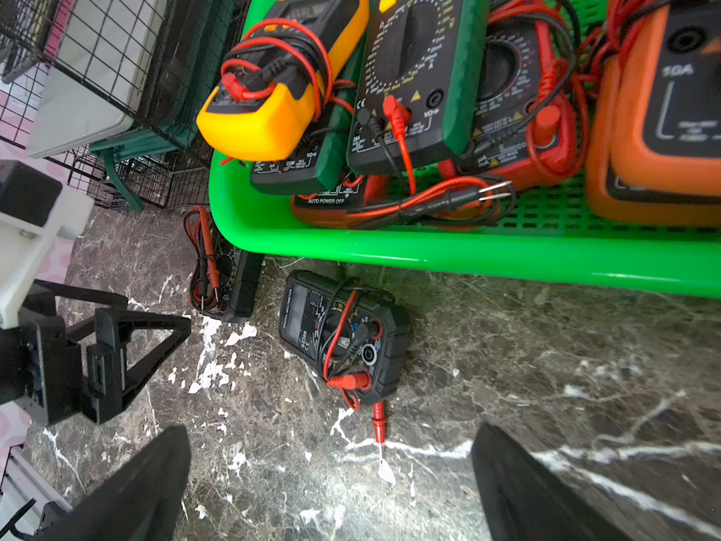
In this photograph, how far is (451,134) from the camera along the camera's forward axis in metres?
0.165

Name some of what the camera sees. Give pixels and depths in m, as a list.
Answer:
- basket (509, 263): 0.135 m
- red meter (550, 150): 0.181 m
- dark green meter (411, 80): 0.181 m
- orange meter (672, 117): 0.124 m
- yellow clamp meter (275, 107): 0.164 m

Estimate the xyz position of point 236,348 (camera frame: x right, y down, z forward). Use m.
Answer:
(-0.138, 0.080, 0.321)

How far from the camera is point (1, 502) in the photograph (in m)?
0.487

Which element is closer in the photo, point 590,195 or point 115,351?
point 115,351

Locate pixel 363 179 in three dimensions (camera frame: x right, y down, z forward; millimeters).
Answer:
(1, -67, 244)

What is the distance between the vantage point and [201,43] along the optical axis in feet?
0.866

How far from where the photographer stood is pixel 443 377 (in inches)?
9.07

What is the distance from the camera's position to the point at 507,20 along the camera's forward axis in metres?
0.204

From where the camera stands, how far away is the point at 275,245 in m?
0.195

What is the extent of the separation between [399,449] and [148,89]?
0.312m

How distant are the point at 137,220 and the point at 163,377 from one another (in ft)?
0.852

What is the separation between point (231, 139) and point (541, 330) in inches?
8.90

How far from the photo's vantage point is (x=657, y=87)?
12.7 centimetres

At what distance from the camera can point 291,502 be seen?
25.9 cm

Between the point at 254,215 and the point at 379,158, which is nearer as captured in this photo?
the point at 379,158

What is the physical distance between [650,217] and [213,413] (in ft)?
1.268

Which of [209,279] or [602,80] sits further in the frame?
[209,279]
